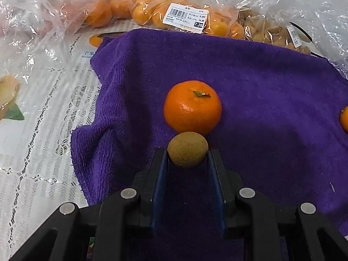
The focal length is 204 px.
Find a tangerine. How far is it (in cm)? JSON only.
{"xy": [192, 106], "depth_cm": 13.7}
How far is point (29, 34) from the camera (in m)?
0.17
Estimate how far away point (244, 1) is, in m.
0.29
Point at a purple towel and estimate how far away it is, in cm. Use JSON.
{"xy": [272, 85], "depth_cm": 22.5}
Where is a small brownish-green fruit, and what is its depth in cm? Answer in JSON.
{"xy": [187, 149], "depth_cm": 11.5}
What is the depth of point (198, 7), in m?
0.27
